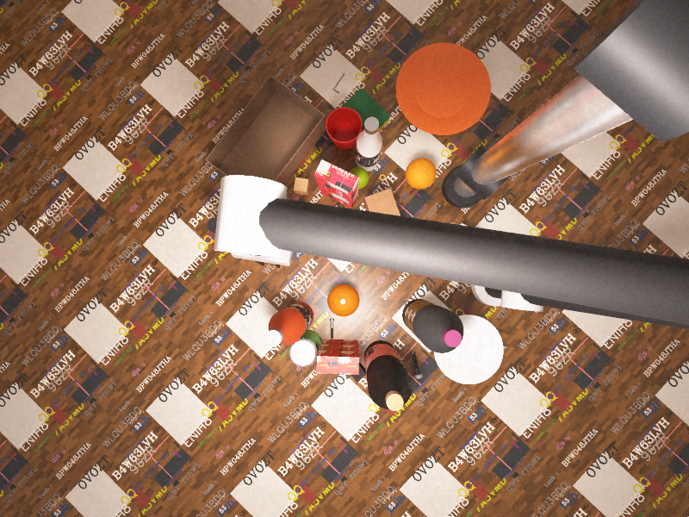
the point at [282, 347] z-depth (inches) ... 36
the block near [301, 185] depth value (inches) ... 35
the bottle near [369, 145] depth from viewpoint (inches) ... 30
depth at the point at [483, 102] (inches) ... 36
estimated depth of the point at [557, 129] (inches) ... 15
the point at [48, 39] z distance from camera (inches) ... 38
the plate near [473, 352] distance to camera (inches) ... 35
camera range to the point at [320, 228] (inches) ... 15
